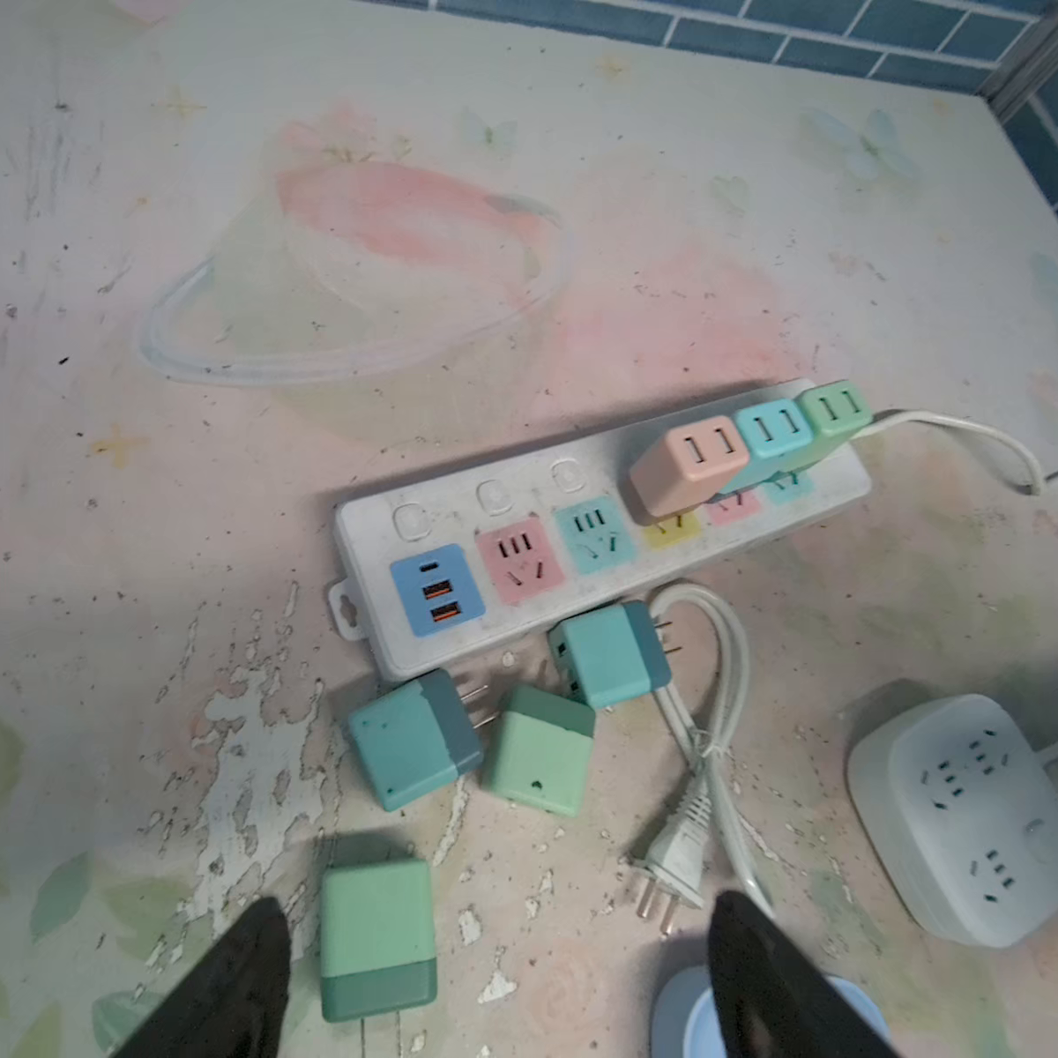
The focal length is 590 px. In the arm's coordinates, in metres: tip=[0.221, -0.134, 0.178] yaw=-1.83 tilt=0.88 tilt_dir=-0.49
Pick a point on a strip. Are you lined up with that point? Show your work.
Strip: at (368, 549)
Where the gripper would land if lowered straight down: (383, 873)
Gap right in the picture ~ -0.016 m
Gap up in the picture ~ 0.122 m
Picture right, in the arm's axes = (cos(yaw), sin(yaw)) = (cos(-1.83), sin(-1.83)) = (-0.256, -0.967)
Picture up, in the arm's axes = (-sin(yaw), cos(yaw)) = (0.967, -0.256)
Move = gap right * picture right + gap up * picture up = -0.016 * (-0.256, -0.967) + 0.122 * (0.967, -0.256) = (0.122, -0.016) m
Target = tip + move = (0.221, -0.134) + (0.122, -0.016) = (0.343, -0.150) m
Length of the move = sqrt(0.122**2 + (-0.016)**2) = 0.123 m
Lined up (within 0.02 m)? 0.123 >= 0.02, so no
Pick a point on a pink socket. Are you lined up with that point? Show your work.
Pink socket: at (519, 558)
Where the gripper would land if lowered straight down: (383, 873)
Gap right in the picture ~ 0.054 m
Gap up in the picture ~ 0.125 m
Picture right, in the arm's axes = (cos(yaw), sin(yaw)) = (cos(-1.83), sin(-1.83)) = (-0.256, -0.967)
Picture up, in the arm's axes = (-sin(yaw), cos(yaw)) = (0.967, -0.256)
Move = gap right * picture right + gap up * picture up = 0.054 * (-0.256, -0.967) + 0.125 * (0.967, -0.256) = (0.107, -0.084) m
Target = tip + move = (0.221, -0.134) + (0.107, -0.084) = (0.328, -0.218) m
Length of the move = sqrt(0.107**2 + (-0.084)**2) = 0.136 m
Lined up (within 0.02 m)? 0.136 >= 0.02, so no
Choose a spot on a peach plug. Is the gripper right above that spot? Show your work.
Peach plug: at (689, 464)
Where the gripper would land if lowered straight down: (383, 873)
Gap right in the picture ~ 0.117 m
Gap up in the picture ~ 0.154 m
Picture right, in the arm's axes = (cos(yaw), sin(yaw)) = (cos(-1.83), sin(-1.83)) = (-0.256, -0.967)
Picture up, in the arm's axes = (-sin(yaw), cos(yaw)) = (0.967, -0.256)
Move = gap right * picture right + gap up * picture up = 0.117 * (-0.256, -0.967) + 0.154 * (0.967, -0.256) = (0.119, -0.153) m
Target = tip + move = (0.221, -0.134) + (0.119, -0.153) = (0.340, -0.287) m
Length of the move = sqrt(0.119**2 + (-0.153)**2) = 0.194 m
Lined up (within 0.02 m)? 0.194 >= 0.02, so no
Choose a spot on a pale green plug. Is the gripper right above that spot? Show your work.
Pale green plug: at (834, 408)
Where the gripper would land if lowered straight down: (383, 873)
Gap right in the picture ~ 0.205 m
Gap up in the picture ~ 0.197 m
Picture right, in the arm's axes = (cos(yaw), sin(yaw)) = (cos(-1.83), sin(-1.83)) = (-0.256, -0.967)
Picture up, in the arm's axes = (-sin(yaw), cos(yaw)) = (0.967, -0.256)
Move = gap right * picture right + gap up * picture up = 0.205 * (-0.256, -0.967) + 0.197 * (0.967, -0.256) = (0.138, -0.249) m
Target = tip + move = (0.221, -0.134) + (0.138, -0.249) = (0.359, -0.383) m
Length of the move = sqrt(0.138**2 + (-0.249)**2) = 0.285 m
Lined up (within 0.02 m)? 0.285 >= 0.02, so no
